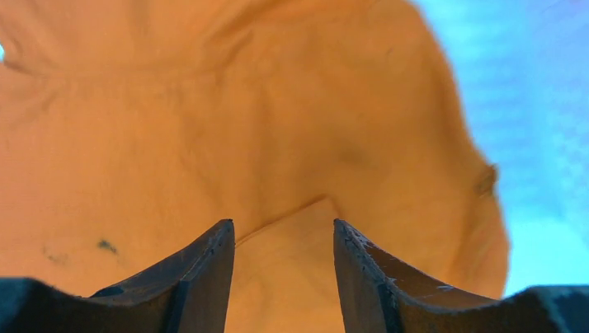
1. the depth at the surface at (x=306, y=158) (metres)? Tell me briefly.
From the viewpoint of this photo, the surface at (x=306, y=158) is 0.18 m away.
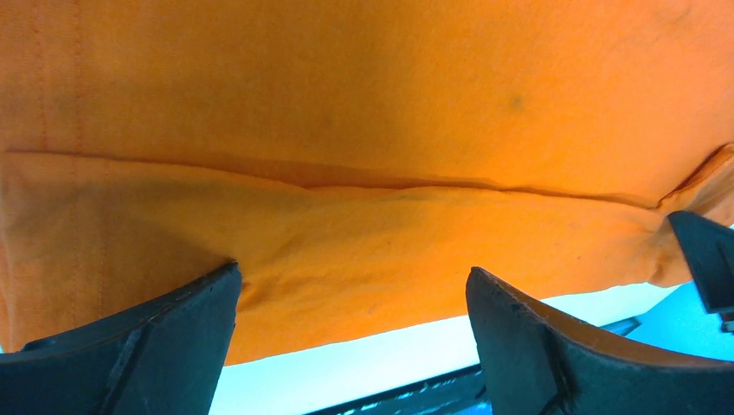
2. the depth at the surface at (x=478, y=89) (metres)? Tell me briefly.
From the viewpoint of this photo, the surface at (x=478, y=89) is 0.14 m away.
